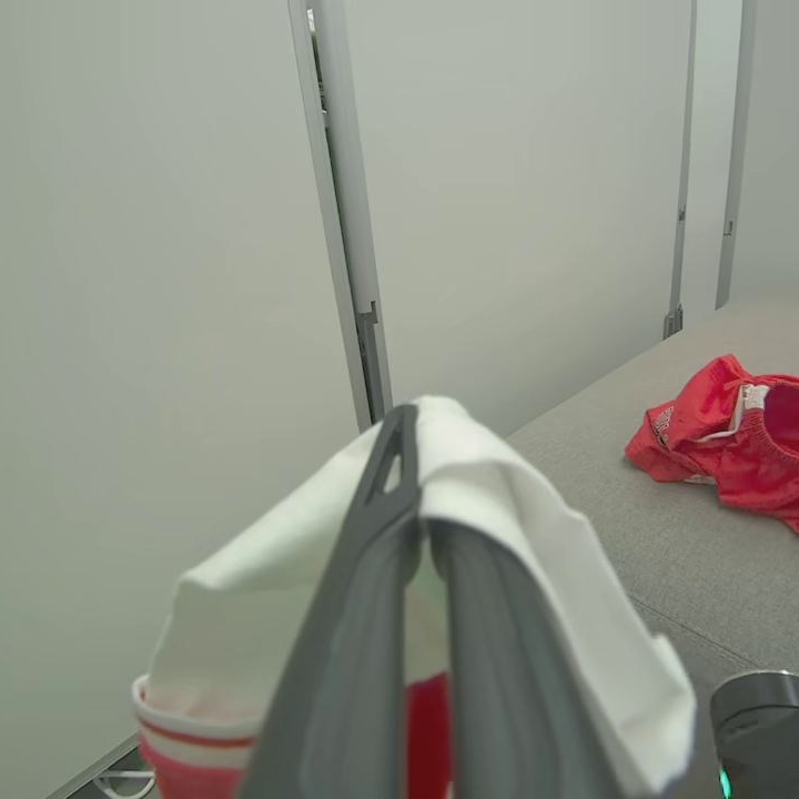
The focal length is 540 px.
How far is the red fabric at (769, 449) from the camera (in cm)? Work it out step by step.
Physical size ≈ 12.8 cm
Opposite edges: (747, 510), (796, 377)
Apparent size = √((796 - 747)² + (510 - 377)²) = 142 px
Distance from the camera = focal length · physical size / apparent size = 540 · 12.8 / 142 = 48.7 cm
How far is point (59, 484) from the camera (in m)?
0.544
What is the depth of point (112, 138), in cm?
50.8
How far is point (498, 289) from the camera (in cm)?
96.5
